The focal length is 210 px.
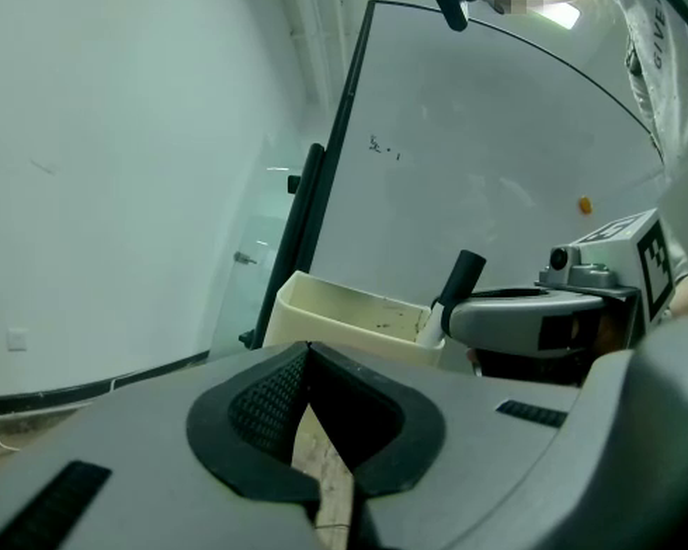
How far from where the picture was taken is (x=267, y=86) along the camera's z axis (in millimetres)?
1431

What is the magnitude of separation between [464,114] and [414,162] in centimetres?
14.3

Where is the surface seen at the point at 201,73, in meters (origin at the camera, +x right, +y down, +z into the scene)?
(-0.852, -1.247, 0.765)

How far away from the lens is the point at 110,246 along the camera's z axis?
26.61 inches

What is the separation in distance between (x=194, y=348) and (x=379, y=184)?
202.9cm

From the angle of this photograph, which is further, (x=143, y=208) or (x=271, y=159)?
(x=271, y=159)

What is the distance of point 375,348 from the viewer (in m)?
0.13

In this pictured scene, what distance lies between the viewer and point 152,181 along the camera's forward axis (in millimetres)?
799

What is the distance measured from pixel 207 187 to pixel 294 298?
153.3 cm

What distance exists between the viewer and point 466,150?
25.7 cm

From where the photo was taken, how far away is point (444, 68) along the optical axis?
27.0 centimetres

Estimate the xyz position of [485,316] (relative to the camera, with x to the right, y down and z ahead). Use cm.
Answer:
(7.9, 2.5, 11.2)

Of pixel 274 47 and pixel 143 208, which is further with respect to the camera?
pixel 274 47

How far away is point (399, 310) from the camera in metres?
0.18

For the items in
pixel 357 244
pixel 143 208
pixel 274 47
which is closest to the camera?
pixel 357 244

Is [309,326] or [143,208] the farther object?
[143,208]

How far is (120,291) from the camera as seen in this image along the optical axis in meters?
0.80

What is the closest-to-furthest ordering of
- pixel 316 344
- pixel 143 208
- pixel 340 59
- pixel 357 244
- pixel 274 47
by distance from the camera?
pixel 316 344
pixel 357 244
pixel 143 208
pixel 274 47
pixel 340 59

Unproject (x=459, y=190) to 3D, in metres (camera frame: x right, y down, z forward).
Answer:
(0.155, -0.105, 0.252)

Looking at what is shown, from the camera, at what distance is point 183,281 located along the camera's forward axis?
1269 mm

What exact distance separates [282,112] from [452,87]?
7.554ft

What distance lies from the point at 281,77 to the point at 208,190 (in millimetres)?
1539

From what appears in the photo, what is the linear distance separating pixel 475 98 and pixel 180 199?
1497mm
